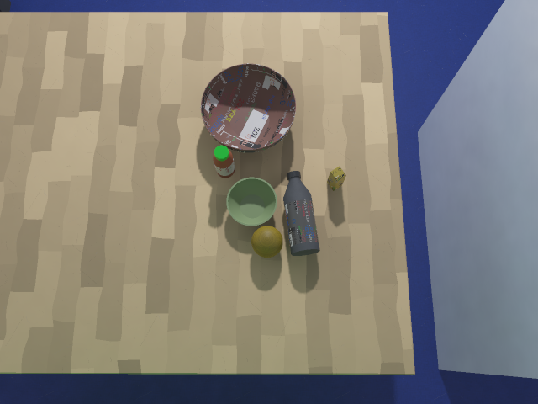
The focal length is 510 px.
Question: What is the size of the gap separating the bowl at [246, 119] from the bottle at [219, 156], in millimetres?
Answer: 6

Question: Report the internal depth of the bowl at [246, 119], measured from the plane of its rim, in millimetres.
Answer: 73

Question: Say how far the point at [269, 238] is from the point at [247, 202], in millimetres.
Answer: 125

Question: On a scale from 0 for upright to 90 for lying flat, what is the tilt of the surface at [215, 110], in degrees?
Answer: 50

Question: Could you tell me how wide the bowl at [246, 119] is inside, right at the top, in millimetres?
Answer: 206

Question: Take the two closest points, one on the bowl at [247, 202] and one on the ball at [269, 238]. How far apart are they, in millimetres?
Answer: 6

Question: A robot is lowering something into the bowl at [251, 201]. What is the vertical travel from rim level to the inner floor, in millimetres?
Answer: 39

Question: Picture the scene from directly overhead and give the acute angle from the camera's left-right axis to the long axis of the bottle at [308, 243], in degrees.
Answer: 83

